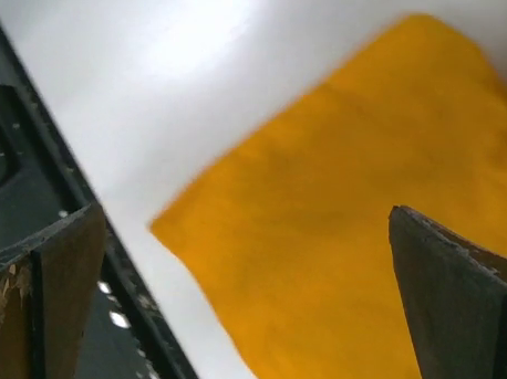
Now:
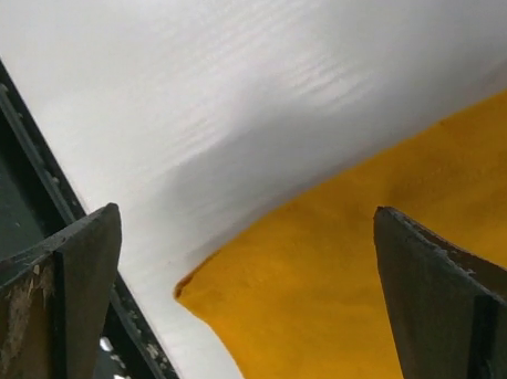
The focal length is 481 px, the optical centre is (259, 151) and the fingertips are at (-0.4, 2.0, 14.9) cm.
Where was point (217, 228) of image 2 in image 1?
[178, 178]
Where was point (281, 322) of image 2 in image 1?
[231, 248]
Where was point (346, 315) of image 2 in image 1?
[278, 237]
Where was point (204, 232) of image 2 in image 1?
[170, 183]
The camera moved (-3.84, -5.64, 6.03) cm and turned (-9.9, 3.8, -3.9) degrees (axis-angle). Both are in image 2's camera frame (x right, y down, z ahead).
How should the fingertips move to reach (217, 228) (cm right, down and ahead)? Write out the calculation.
In image 1: (178, 178)
Lens distortion: small
Corrected for the turn = (178, 178) rotated by (9.9, -3.8, 3.9) degrees = (145, 88)
Parallax in y = 88 − 228 = -140 px
Pixels from centre = 88 − 151 = -63 px
Depth = (focal length × move down − pixels from centre × move ahead) ÷ parallax = (481 × (-5.64) − (-63) × 6.03) ÷ (-140) = (-2712.84 − (-379.89)) ÷ (-140) = -2332.95 ÷ (-140) = 16.7 cm
Right of the camera = (x − centre x) × depth ÷ focal length = (217 − 259) × 16.7 ÷ 481 = -1.5 cm
Down from the camera = (y − centre y) × depth ÷ focal length = (228 − 151) × 16.7 ÷ 481 = 2.7 cm
From the fingertips = (right, down, depth) − fingertips = (-1.5, 2.7, 16.7) − (-0.4, 2.0, 14.9) = (-1.1, 0.7, 1.8) cm
Is that point where the fingertips would close? maybe
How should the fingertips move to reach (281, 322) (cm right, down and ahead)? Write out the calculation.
In image 1: (231, 248)
Lens distortion: small
Corrected for the turn = (231, 248) rotated by (9.9, -3.8, 3.9) degrees = (196, 161)
Parallax in y = 161 − 322 = -161 px
Pixels from centre = 161 − 151 = 10 px
Depth = (focal length × move down − pixels from centre × move ahead) ÷ parallax = (481 × (-5.64) − 10 × 6.03) ÷ (-161) = (-2712.84 − 60.3) ÷ (-161) = -2773.14 ÷ (-161) = 17.2 cm
Right of the camera = (x − centre x) × depth ÷ focal length = (281 − 259) × 17.2 ÷ 481 = 0.8 cm
Down from the camera = (y − centre y) × depth ÷ focal length = (322 − 151) × 17.2 ÷ 481 = 6.1 cm
From the fingertips = (right, down, depth) − fingertips = (0.8, 6.1, 17.2) − (-0.4, 2.0, 14.9) = (1.2, 4.1, 2.3) cm
Is that point where the fingertips would close? no
